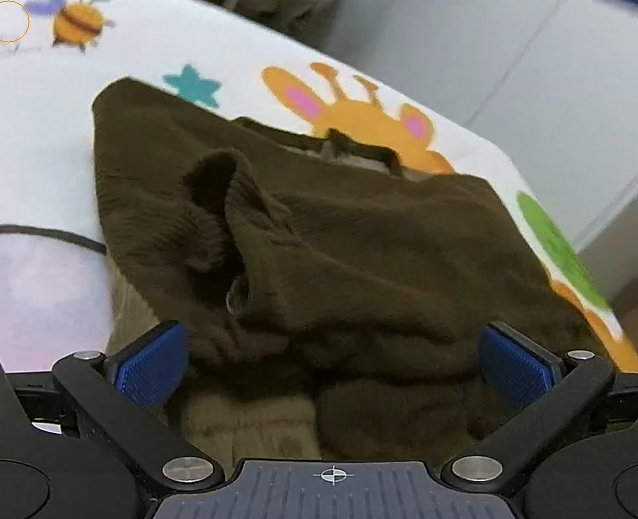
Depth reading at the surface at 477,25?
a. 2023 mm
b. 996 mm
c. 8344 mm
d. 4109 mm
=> b
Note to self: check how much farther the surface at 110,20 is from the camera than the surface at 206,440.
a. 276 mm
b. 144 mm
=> b
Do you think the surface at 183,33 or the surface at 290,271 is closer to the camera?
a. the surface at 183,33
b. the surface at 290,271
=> b
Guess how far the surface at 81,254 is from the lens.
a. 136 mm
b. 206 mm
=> b
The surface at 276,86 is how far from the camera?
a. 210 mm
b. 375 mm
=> b
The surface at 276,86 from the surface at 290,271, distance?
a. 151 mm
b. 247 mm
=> b
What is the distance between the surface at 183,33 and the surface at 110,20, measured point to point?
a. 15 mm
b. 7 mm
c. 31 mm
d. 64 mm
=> d
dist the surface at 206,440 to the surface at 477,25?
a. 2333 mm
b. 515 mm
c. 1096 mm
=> c
